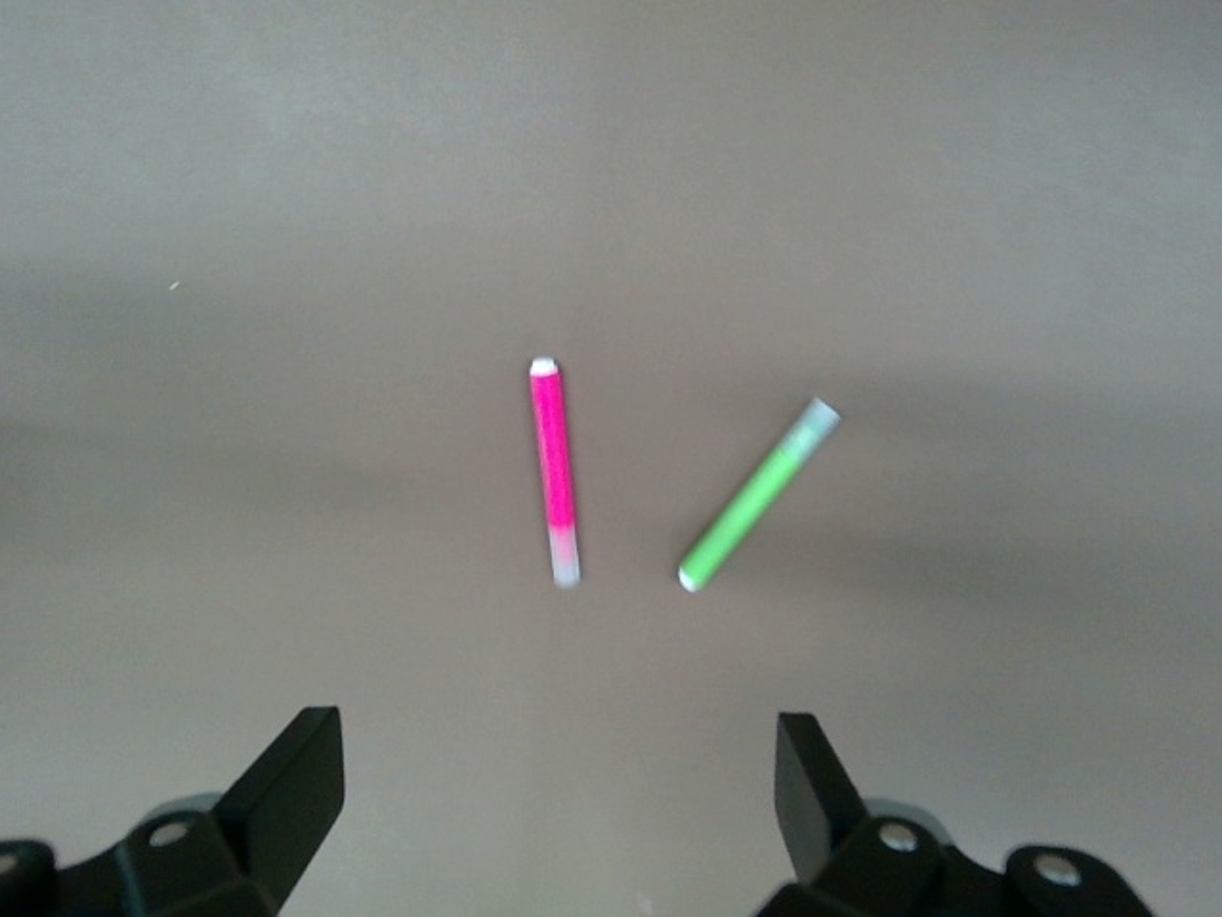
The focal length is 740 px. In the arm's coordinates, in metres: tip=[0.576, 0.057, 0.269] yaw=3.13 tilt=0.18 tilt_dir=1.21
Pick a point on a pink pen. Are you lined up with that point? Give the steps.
Pink pen: at (545, 373)
Where the gripper would land: (620, 434)
Error right in the image ≈ -0.039 m
Error up in the image ≈ 0.037 m
Image right, in the arm's axes = (cos(yaw), sin(yaw)) = (cos(3.13), sin(3.13)) = (-1.000, 0.012)
Image up, in the arm's axes = (-sin(yaw), cos(yaw)) = (-0.012, -1.000)
Move = error right × image right + error up × image up = -0.039 × (-1.000, 0.012) + 0.037 × (-0.012, -1.000) = (0.039, -0.037) m
Goal = tip + move = (0.576, 0.057) + (0.039, -0.037) = (0.615, 0.020) m
Length of the move = √(0.039² + (-0.037)²) = 0.054 m
Lined up (within 0.02 m)? 0.054 ≥ 0.02, so no
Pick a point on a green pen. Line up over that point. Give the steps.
Green pen: at (816, 421)
Where the gripper would land: (620, 434)
Error right in the image ≈ 0.108 m
Error up in the image ≈ 0.009 m
Image right, in the arm's axes = (cos(yaw), sin(yaw)) = (cos(3.13), sin(3.13)) = (-1.000, 0.012)
Image up, in the arm's axes = (-sin(yaw), cos(yaw)) = (-0.012, -1.000)
Move = error right × image right + error up × image up = 0.108 × (-1.000, 0.012) + 0.009 × (-0.012, -1.000) = (-0.108, -0.008) m
Goal = tip + move = (0.576, 0.057) + (-0.108, -0.008) = (0.468, 0.049) m
Length of the move = √((-0.108)² + (-0.008)²) = 0.108 m
Lined up before the move (within 0.02 m)? 0.108 ≥ 0.02, so no
